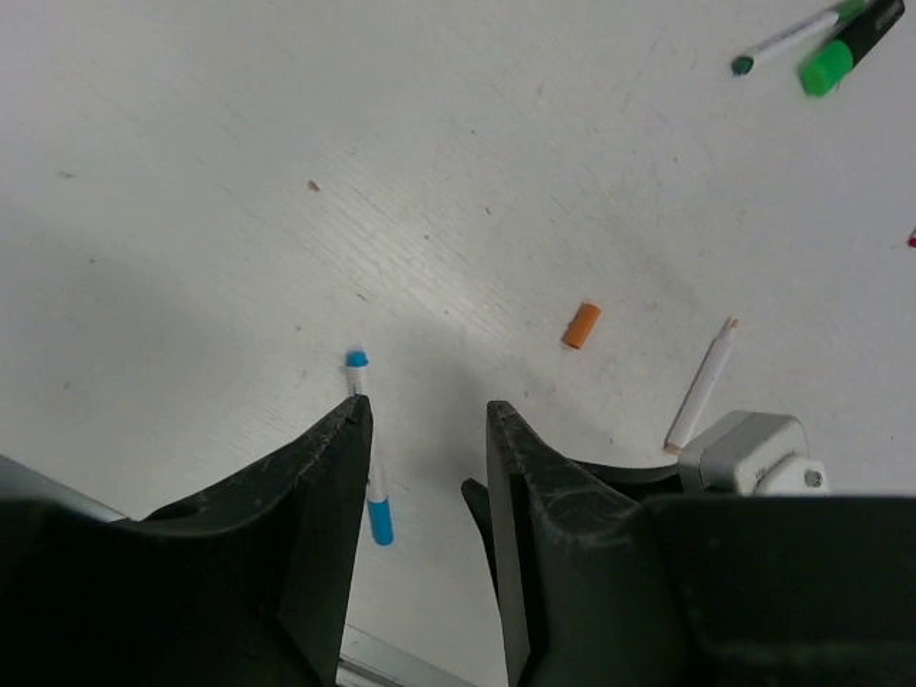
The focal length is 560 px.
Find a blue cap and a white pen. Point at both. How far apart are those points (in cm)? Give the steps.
Blue cap: pixel (379, 511), depth ≈ 34.7 cm
White pen: pixel (713, 364), depth ≈ 42.7 cm
Difference across the image ≈ 26.0 cm
Depth difference = 42.7 - 34.7 = 8.0 cm
Straight-line distance = √(difference across the image² + depth difference²) = √(26.0² + 8.0²) = 27.2 cm
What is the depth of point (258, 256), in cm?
30.7
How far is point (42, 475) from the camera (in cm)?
29.0
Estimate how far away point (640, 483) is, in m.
0.27
